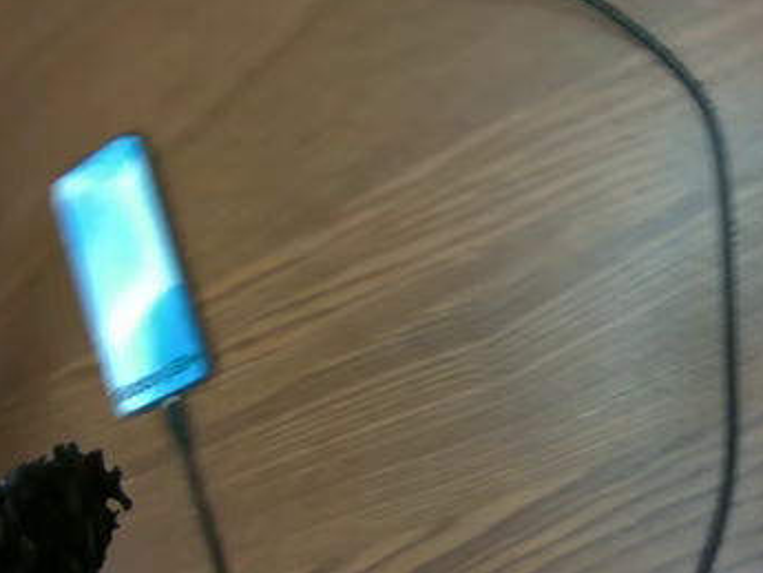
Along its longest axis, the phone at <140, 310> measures 0.157 m.
